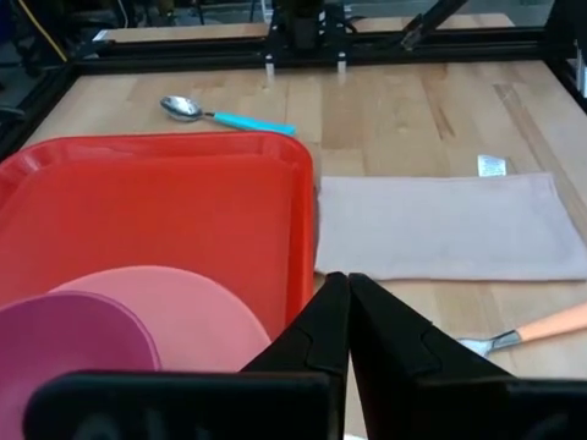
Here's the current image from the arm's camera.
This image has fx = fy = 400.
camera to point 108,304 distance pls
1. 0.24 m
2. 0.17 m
1. 0.24 m
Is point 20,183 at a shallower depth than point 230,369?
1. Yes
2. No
2. No
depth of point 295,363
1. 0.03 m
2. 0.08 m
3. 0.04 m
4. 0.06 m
4. 0.06 m
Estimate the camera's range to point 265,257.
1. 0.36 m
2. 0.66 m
1. 0.36 m
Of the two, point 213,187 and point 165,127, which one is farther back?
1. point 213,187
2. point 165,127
2. point 165,127
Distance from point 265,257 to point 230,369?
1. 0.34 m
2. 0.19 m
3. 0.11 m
3. 0.11 m
